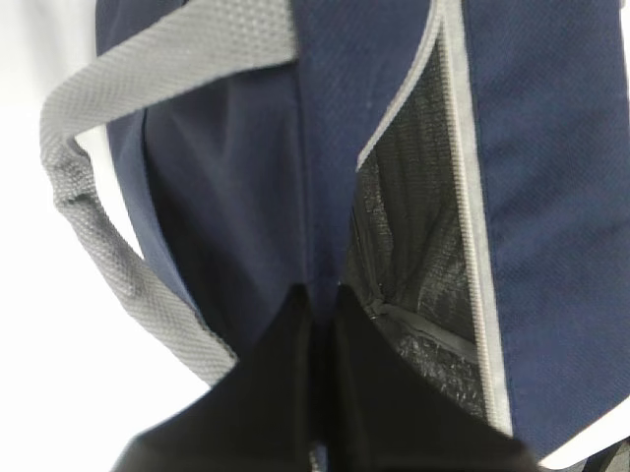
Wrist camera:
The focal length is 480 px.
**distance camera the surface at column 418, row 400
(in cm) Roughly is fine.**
7

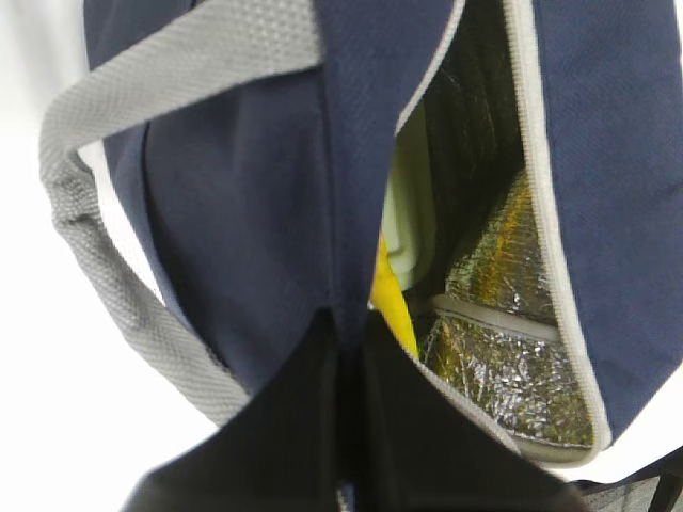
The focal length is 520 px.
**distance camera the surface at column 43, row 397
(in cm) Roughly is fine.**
28

